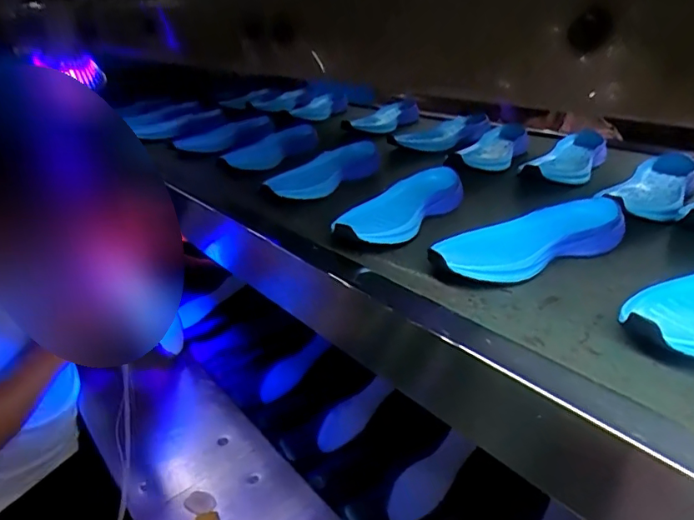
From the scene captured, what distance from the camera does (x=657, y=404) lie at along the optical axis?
37.1 centimetres

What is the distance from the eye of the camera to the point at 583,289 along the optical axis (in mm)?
526

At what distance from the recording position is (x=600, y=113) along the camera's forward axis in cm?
155.1

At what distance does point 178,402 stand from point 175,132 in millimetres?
736

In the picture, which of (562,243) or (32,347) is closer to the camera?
(562,243)

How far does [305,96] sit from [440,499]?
1.164 m

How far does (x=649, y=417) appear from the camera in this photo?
0.357m

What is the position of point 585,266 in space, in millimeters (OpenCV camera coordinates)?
(264, 7, 568)

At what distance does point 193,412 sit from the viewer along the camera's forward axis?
3.338 ft

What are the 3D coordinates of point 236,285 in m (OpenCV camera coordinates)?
(-0.301, 0.069, 1.396)

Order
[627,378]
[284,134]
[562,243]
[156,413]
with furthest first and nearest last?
[284,134], [156,413], [562,243], [627,378]

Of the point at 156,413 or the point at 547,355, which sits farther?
the point at 156,413

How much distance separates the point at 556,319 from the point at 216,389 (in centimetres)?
82.9

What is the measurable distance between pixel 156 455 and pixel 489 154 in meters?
0.823

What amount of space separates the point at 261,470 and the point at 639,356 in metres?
0.665

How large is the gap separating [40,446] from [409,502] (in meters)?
0.748

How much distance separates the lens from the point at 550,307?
502mm

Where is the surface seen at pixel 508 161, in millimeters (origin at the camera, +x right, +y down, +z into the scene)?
(288, -176, 912)

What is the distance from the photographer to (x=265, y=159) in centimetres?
101.9

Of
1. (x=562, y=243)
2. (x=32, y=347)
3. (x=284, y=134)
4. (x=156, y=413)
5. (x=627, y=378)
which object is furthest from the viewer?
(x=284, y=134)

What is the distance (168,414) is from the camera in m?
1.024

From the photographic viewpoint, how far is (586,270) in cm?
56.0

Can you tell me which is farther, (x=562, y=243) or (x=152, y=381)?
(x=152, y=381)
